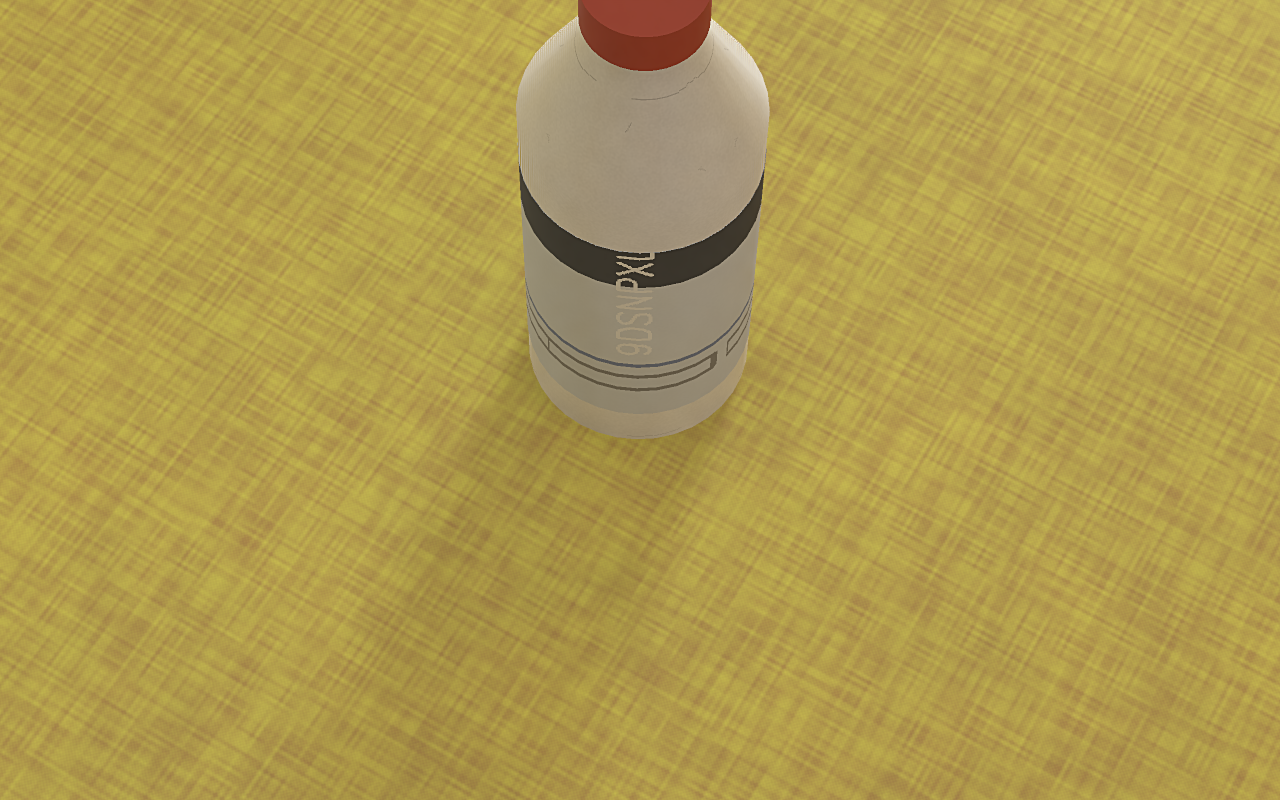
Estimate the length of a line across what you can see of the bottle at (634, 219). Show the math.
Actual span ~ 5.8 cm
Opposite edges: (522, 219), (759, 219)
Span in the image = 759 - 522 = 237 px
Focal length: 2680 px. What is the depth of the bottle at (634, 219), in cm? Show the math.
Depth = focal length * actual span / span in the image = 2680 * 5.8 / 237 = 65.6 cm
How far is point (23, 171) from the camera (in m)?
0.763
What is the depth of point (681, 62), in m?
0.603
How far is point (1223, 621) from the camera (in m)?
0.702
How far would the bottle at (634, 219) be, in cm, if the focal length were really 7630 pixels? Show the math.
Depth = focal length * actual span / span in the image = 7630 * 5.8 / 237 = 186.7 cm
